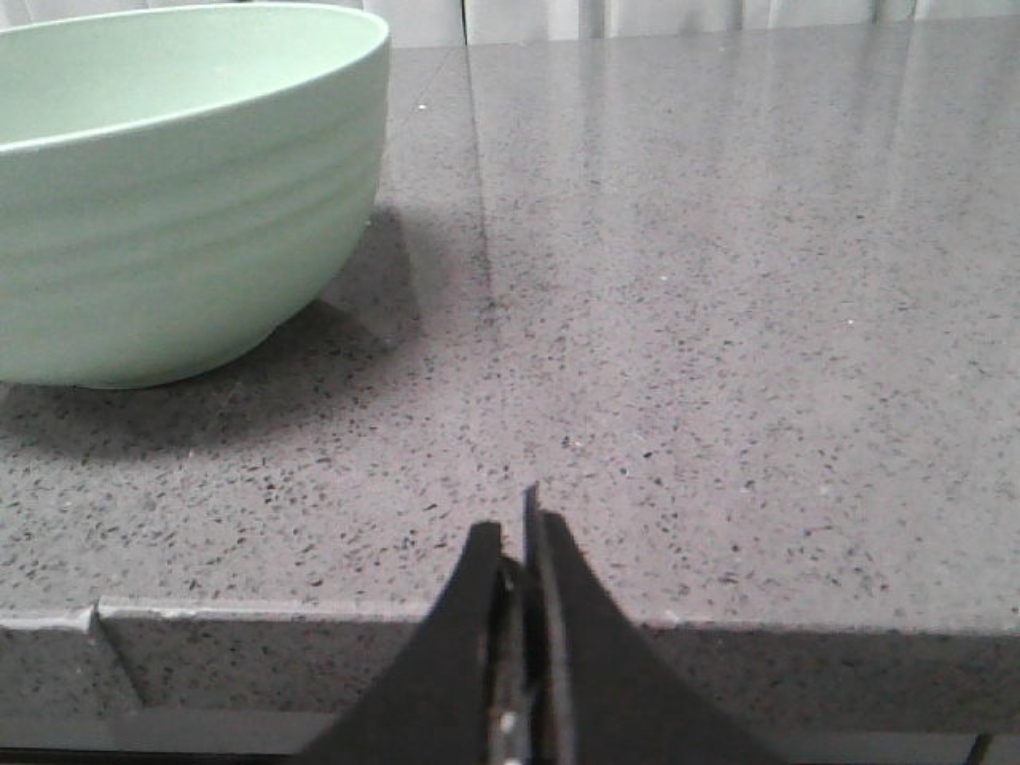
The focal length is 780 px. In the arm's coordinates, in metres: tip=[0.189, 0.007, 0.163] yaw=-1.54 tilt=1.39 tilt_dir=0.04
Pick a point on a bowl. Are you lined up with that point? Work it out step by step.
Bowl: pixel (207, 207)
Where the gripper would land if lowered vertically: below the image
Gap right in the image ≈ -0.076 m
Gap up in the image ≈ 0.108 m
Image right, in the arm's axes = (cos(yaw), sin(yaw)) = (cos(-1.54), sin(-1.54)) = (0.031, -1.000)
Image up, in the arm's axes = (-sin(yaw), cos(yaw)) = (1.000, 0.031)
Move = gap right × image right + gap up × image up = -0.076 × (0.031, -1.000) + 0.108 × (1.000, 0.031) = (0.106, 0.079) m
Goal = tip + move = (0.189, 0.007) + (0.106, 0.079) = (0.295, 0.086) m
Distance to move = √(0.106² + 0.079²) = 0.132 m
Lined up (within 0.02 m)? 0.132 ≥ 0.02, so no
